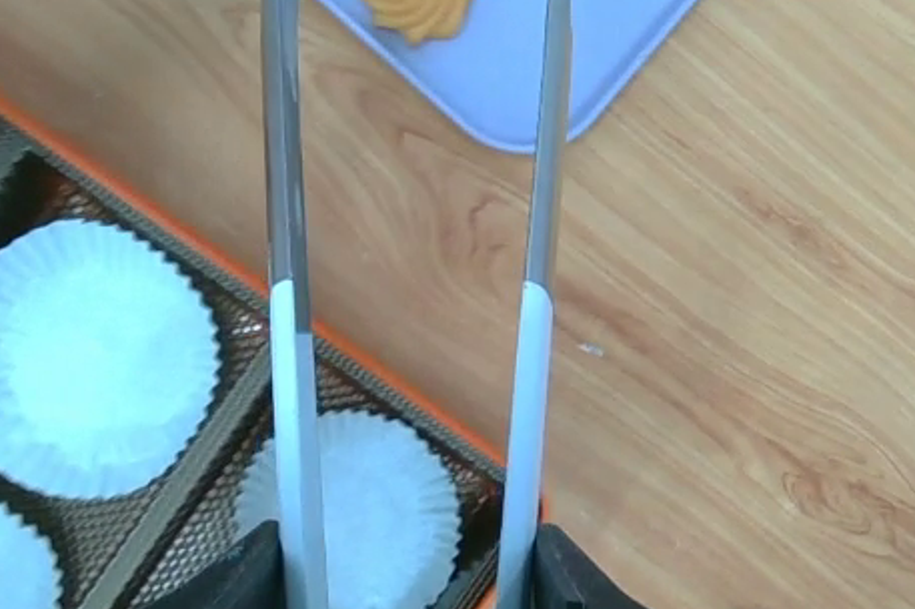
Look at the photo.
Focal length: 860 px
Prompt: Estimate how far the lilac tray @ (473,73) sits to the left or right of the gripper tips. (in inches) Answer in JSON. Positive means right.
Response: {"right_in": 0.6}

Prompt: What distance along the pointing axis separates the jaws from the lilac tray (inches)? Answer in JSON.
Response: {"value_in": 9.2}

